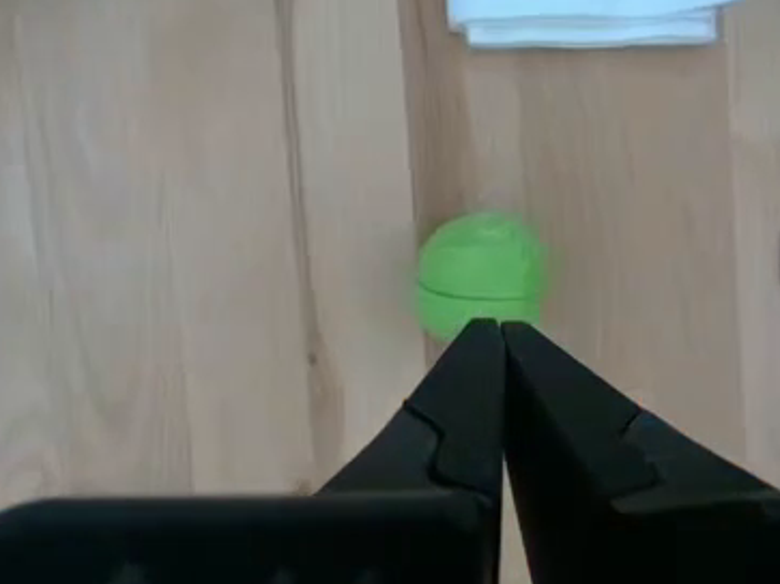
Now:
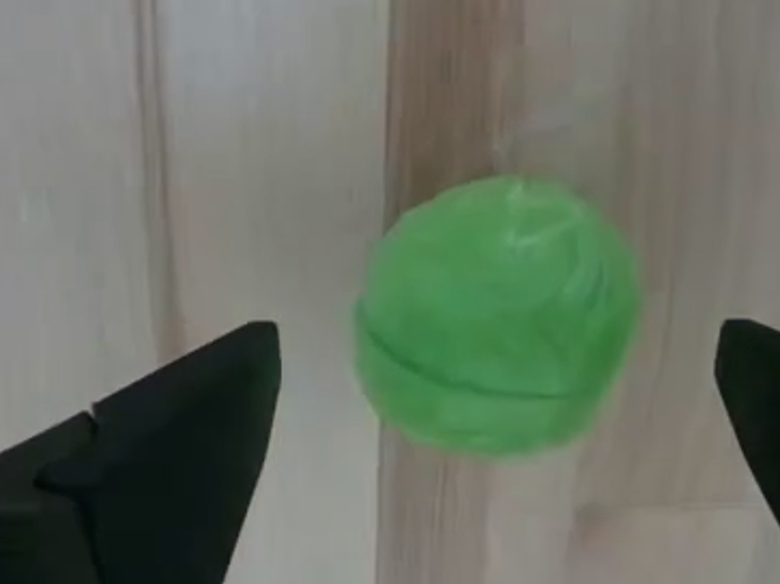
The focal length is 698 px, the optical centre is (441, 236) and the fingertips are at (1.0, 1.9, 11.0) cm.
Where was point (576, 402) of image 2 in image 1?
[523, 302]
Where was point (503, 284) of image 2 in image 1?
[483, 249]
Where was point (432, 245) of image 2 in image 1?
[448, 239]
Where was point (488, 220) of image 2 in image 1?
[472, 226]
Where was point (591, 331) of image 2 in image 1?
[524, 268]
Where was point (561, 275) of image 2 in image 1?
[508, 244]
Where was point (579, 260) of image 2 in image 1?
[515, 238]
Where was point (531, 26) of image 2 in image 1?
[476, 143]
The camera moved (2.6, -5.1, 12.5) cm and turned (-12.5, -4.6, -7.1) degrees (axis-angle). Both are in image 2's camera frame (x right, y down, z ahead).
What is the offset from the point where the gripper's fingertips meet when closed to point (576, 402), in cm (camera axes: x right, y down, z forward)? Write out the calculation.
In image 1: (523, 302)
Lens distortion: small
Corrected for the turn = (523, 302) rotated by (12.5, 4.6, 7.1) degrees = (581, 163)
Shift in y = 163 - 402 = -239 px
Pixels from centre = 163 - 236 = -73 px
Depth = (focal length · move down - pixels from centre · move ahead) / shift = (698 · (-5.1) - (-73) · 12.5) / (-239) = (-3559.8 - (-912.5)) / (-239) = -2647.3 / (-239) = 11.1 cm
Right of the camera = (x - centre x) · depth / focal length = (576 - 441) · 11.1 / 698 = 2.1 cm
Down from the camera = (y - centre y) · depth / focal length = (402 - 236) · 11.1 / 698 = 2.6 cm
From the fingertips = (right, down, depth) - fingertips = (2.1, 2.6, 11.1) - (1.0, 1.9, 11.0) = (1.1, 0.7, 0.1) cm
Between the fingers? yes
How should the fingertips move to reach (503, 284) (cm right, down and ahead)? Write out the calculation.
In image 1: (483, 249)
Lens distortion: small
Corrected for the turn = (483, 249) rotated by (12.5, 4.6, 7.1) degrees = (549, 103)
Shift in y = 103 - 284 = -181 px
Pixels from centre = 103 - 236 = -133 px
Depth = (focal length · move down - pixels from centre · move ahead) / shift = (698 · (-5.1) - (-133) · 12.5) / (-181) = (-3559.8 - (-1662.5)) / (-181) = -1897.3 / (-181) = 10.5 cm
Right of the camera = (x - centre x) · depth / focal length = (503 - 441) · 10.5 / 698 = 0.9 cm
Down from the camera = (y - centre y) · depth / focal length = (284 - 236) · 10.5 / 698 = 0.7 cm
From the fingertips = (right, down, depth) - fingertips = (0.9, 0.7, 10.5) - (1.0, 1.9, 11.0) = (-0.1, -1.2, -0.5) cm
Between the fingers? maybe
